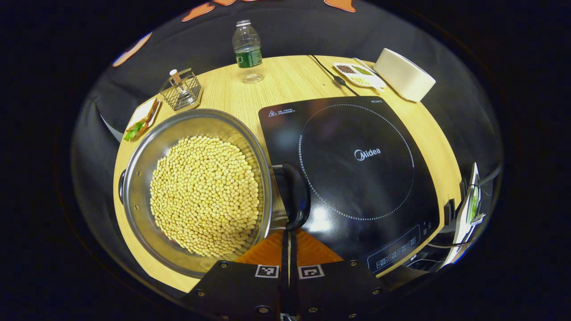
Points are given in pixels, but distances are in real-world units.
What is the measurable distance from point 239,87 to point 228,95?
0.137 feet

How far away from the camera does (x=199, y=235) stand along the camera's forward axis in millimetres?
158

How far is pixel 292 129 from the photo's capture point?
7.42 inches

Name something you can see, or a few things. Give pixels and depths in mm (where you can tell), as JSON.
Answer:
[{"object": "induction cooktop", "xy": [352, 178], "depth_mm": 159}, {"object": "water bottle", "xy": [247, 52]}, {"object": "toaster", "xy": [403, 73]}, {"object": "tabletop", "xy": [285, 80], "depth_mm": 314}, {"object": "steel pot", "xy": [196, 187], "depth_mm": 191}, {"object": "wire basket", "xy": [181, 89]}]

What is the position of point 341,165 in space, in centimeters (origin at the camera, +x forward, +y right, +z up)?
(16.6, 6.9, -0.4)

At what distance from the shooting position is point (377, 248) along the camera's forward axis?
0.396 feet

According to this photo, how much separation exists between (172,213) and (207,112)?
0.646 ft

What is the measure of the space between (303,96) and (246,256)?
1.055ft

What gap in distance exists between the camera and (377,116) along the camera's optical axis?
199 millimetres

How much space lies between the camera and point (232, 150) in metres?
0.213

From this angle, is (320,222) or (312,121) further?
(312,121)

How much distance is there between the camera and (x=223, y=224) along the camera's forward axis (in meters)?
0.169

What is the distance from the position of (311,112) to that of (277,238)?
0.192 m

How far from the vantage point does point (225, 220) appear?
0.171 meters

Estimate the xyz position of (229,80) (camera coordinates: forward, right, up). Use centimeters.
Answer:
(33.4, -16.5, 27.3)

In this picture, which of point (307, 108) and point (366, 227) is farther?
point (307, 108)

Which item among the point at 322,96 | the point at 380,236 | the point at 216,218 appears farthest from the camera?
the point at 322,96

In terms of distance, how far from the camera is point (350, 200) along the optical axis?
149 mm
